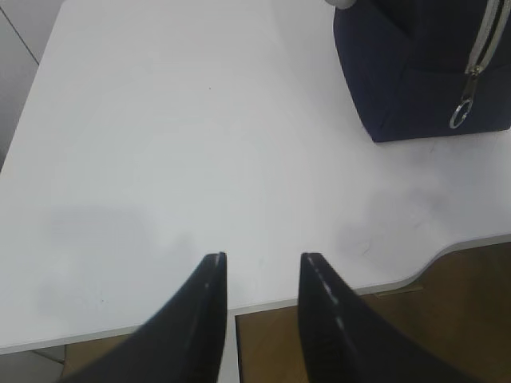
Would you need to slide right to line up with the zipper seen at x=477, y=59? yes
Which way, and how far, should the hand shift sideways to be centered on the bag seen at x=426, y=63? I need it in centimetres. 13.2 cm to the right
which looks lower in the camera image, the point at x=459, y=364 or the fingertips the point at x=459, y=364
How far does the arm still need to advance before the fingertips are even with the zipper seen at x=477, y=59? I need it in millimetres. 224 mm
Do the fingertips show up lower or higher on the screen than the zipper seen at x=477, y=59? lower
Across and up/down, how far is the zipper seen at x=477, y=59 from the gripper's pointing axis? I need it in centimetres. 16.9 cm to the right, 5.2 cm up
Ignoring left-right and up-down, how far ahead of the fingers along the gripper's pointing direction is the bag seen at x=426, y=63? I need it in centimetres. 22.8 cm
